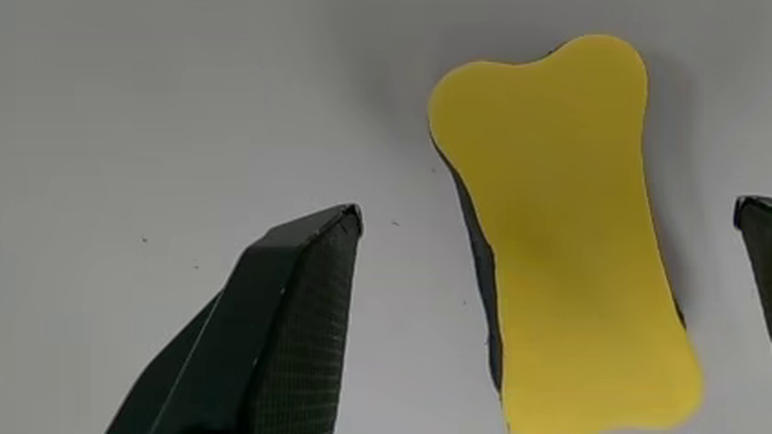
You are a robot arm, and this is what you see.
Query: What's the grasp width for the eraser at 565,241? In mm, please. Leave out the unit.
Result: 32
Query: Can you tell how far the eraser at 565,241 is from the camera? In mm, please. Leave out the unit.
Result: 121
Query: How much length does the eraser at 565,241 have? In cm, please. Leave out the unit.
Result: 6.5
